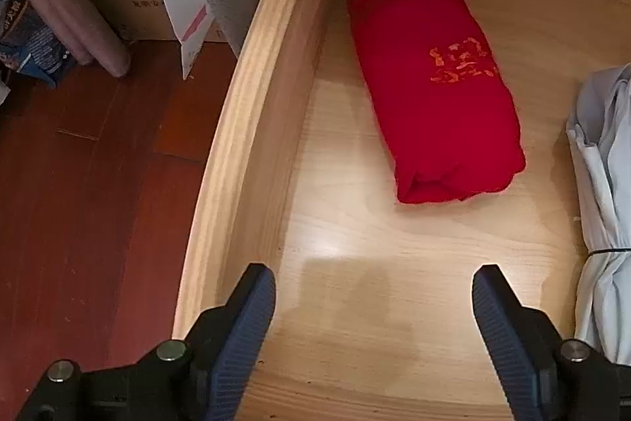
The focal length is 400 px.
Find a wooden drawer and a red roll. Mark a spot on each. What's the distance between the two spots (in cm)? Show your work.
Wooden drawer: pixel (372, 382), depth: about 18.2 cm
Red roll: pixel (442, 101), depth: about 17.2 cm
Gap across the image: about 14.1 cm
Depth gap = 18.2 - 17.2 = 1.0 cm
Distance = sqrt(gap across the image^2 + depth gap^2) = sqrt(14.1^2 + 1.0^2) = 14.1 cm
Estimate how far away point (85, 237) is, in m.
0.519
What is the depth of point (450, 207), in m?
0.209
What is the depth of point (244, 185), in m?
0.141
